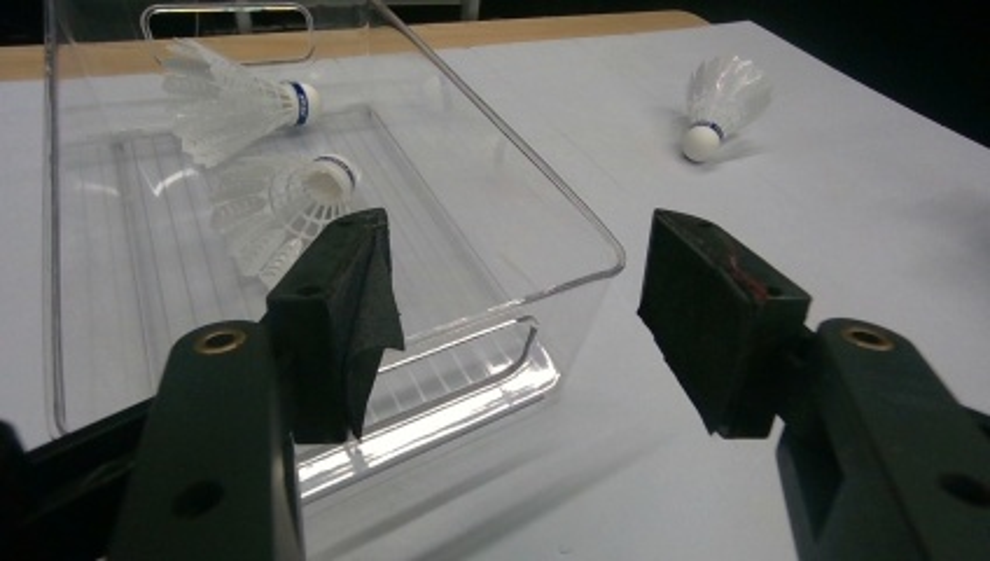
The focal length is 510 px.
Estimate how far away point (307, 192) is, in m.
0.249
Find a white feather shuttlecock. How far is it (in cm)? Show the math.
Pixel: (279, 195)
Endpoints: (229, 246), (321, 156)
Size in pixels = sqrt((321 - 229)**2 + (246 - 156)**2) = 129 px
Real size ~ 6.0 cm
Depth = focal length * real size / size in pixels = 510 * 6.0 / 129 = 23.7 cm
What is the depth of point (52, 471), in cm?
6.2
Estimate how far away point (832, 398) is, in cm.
6.8
